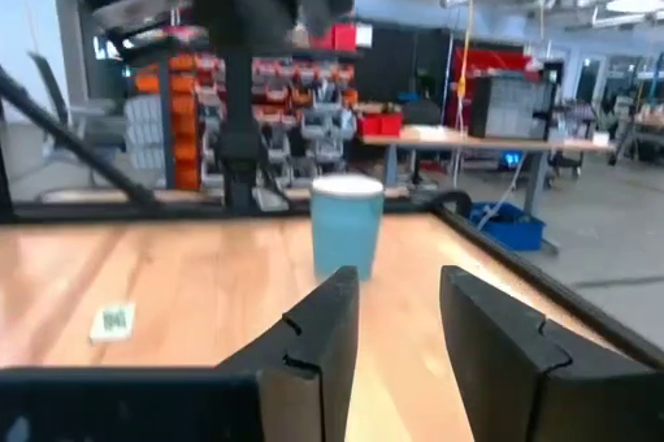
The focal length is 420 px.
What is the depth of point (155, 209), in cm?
68.4
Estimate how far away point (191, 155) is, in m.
2.42
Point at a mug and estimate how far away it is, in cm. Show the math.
Pixel: (347, 224)
Endpoints: (312, 227), (378, 227)
Size in the image = 378 − 312 = 66 px
Real size ≈ 8.1 cm
Depth = focal length × real size / size in the image = 420 × 8.1 / 66 = 51.5 cm
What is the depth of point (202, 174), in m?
2.33
